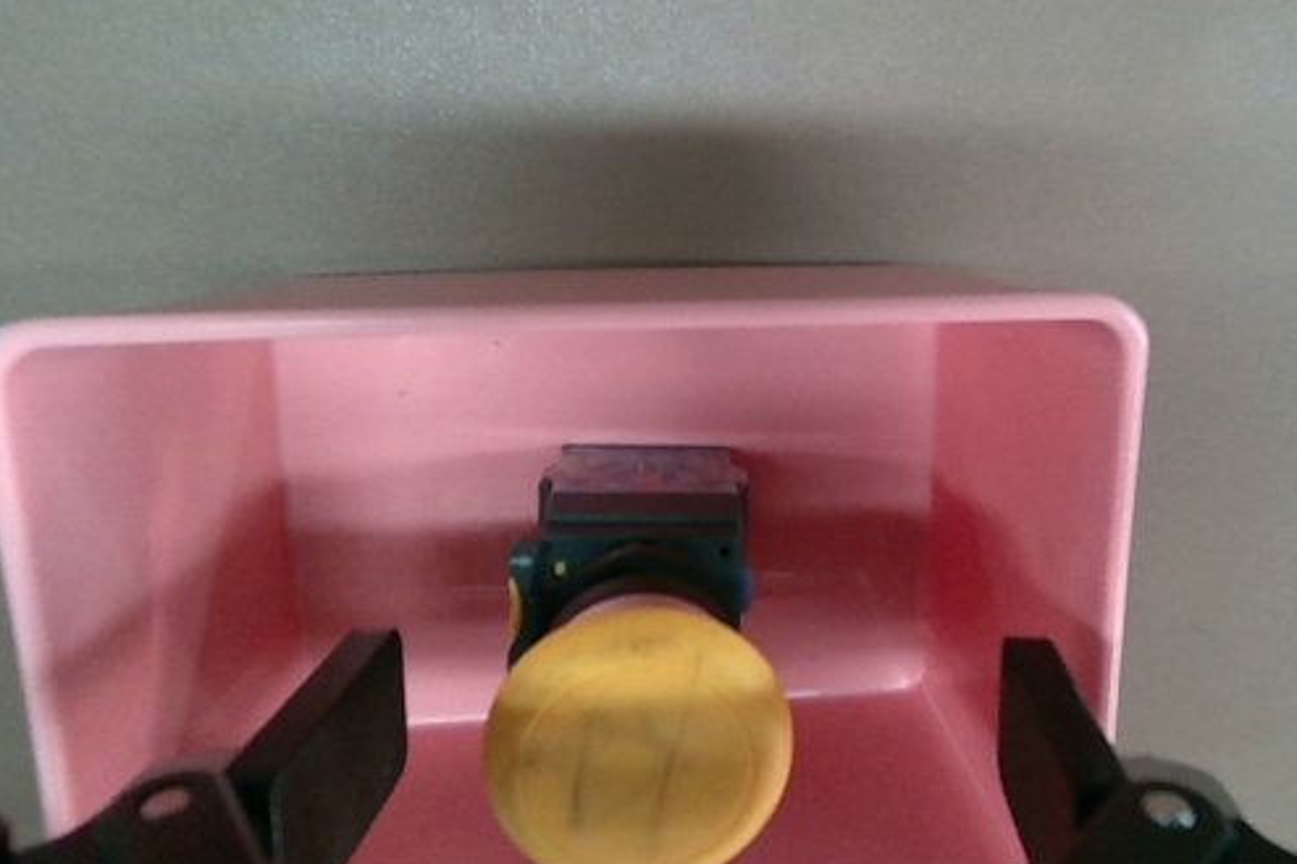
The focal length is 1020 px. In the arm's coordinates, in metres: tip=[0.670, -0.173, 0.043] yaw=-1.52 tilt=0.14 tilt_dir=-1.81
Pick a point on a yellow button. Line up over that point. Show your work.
Yellow button: pixel (636, 741)
Where the gripper would land: (711, 662)
Offset right in the image ≈ -0.011 m
Offset up in the image ≈ 0.012 m, ignoring height (the point only appears below the landing spot because of the viewpoint)
Image right, in the arm's axes = (cos(yaw), sin(yaw)) = (cos(-1.52), sin(-1.52)) = (0.051, -0.999)
Image up, in the arm's axes = (-sin(yaw), cos(yaw)) = (0.999, 0.051)
Move = offset right × image right + offset up × image up = -0.011 × (0.051, -0.999) + 0.012 × (0.999, 0.051) = (0.011, 0.012) m
New position = tip + move = (0.670, -0.173) + (0.011, 0.012) = (0.681, -0.161) m
Length of the move = √(0.011² + 0.012²) = 0.016 m
Lined up already (within 0.02 m)? 0.016 < 0.02, so yes
